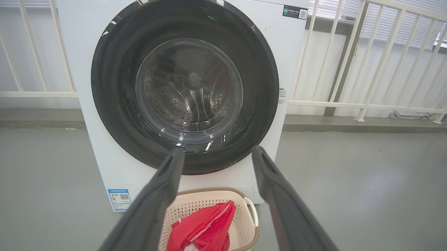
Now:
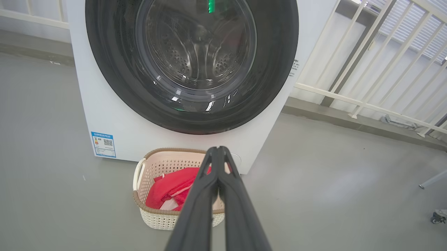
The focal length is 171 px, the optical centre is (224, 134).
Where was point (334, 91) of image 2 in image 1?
[333, 100]
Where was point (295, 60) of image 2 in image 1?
[281, 89]
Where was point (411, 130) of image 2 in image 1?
[425, 120]
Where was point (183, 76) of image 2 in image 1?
[184, 123]
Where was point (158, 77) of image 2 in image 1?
[162, 129]
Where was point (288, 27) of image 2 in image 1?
[266, 64]
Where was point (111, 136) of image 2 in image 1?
[126, 190]
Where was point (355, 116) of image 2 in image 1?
[362, 119]
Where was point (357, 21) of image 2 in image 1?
[336, 33]
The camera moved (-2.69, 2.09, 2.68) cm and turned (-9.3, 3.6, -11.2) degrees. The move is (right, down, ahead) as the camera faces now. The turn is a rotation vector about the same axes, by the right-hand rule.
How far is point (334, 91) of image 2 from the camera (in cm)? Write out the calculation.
Same point in image 1: (333, 100)
Lens distortion: small
With the camera's turn undone = (333, 100) rotated by (9.3, -3.6, 11.2) degrees = (329, 93)
Parallax in x = 329 - 334 = -5 px, too small to triangulate
Estimated depth: about 169.7 cm
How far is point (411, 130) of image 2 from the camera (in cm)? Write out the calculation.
Same point in image 1: (425, 120)
Lens distortion: too large to triangulate
Estimated depth: about 193.1 cm
